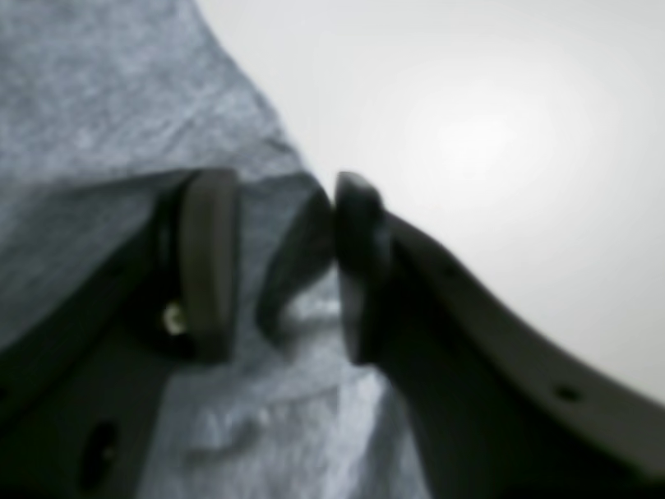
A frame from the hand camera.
Operator: which is deeper the spot at pixel [204, 402] or the spot at pixel [516, 218]
Robot: the spot at pixel [516, 218]
Operator: Which one is less deep in the scene, the spot at pixel [247, 115] or the spot at pixel [651, 229]?
Robot: the spot at pixel [247, 115]
Operator: depth of the spot at pixel [349, 93] relative to the spot at pixel [482, 426], how much more
(Unit: mm)
Robot: 53 mm
